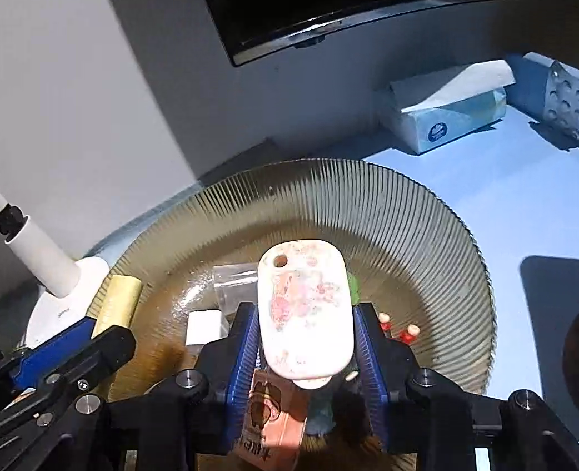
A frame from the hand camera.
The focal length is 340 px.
- How far apart are the blue desk @ (547, 221) and the spot at (558, 200) in real space, point to point?
a: 0.7 inches
b: 0.2 inches
c: 0.4 inches
d: 1.3 inches
- d
- The small pink carton @ (270, 415): more than 4.9 inches from the lens or not?
a: No
b: Yes
- b
- How much distance separates the camera from the white cube @ (205, 327)?
a: 19.4 inches
b: 9.4 inches
- b
